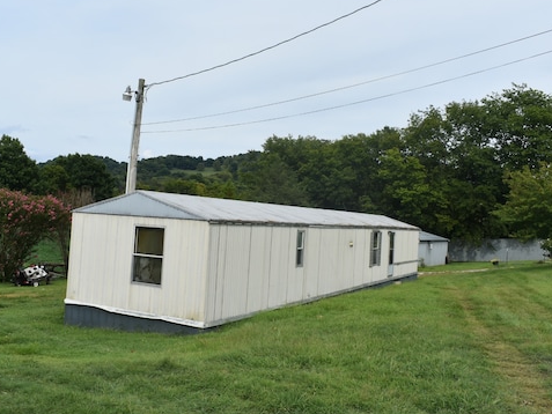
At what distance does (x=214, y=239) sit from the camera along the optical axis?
32.1 feet

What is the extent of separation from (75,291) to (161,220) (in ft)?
8.63

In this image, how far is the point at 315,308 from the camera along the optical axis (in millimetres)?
11248

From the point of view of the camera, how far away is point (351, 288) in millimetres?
15630

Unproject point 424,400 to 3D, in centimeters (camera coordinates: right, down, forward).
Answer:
(136, 178, 521)

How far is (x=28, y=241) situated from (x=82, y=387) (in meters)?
18.8

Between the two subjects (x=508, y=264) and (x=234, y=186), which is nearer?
(x=508, y=264)

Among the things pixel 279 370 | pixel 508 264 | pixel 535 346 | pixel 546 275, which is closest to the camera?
pixel 279 370

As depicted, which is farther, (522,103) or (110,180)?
(110,180)

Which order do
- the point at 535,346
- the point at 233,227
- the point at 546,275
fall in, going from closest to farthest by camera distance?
the point at 535,346 → the point at 233,227 → the point at 546,275

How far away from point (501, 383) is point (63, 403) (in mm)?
4356

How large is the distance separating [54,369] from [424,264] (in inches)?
1197

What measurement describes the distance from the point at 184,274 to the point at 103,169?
158 ft

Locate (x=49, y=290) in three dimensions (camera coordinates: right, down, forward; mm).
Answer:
(-7342, 2714, 17861)

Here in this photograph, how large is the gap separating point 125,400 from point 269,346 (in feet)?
8.24

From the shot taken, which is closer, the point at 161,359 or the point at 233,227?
the point at 161,359

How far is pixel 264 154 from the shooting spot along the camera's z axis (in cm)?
5868

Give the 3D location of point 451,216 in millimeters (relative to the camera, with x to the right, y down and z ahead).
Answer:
(13170, 725, 42079)

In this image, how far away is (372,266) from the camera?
17.6m

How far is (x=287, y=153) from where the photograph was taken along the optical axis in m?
57.6

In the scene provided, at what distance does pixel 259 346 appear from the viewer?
281 inches

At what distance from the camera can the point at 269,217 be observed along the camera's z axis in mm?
11948

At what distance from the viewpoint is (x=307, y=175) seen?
4851cm
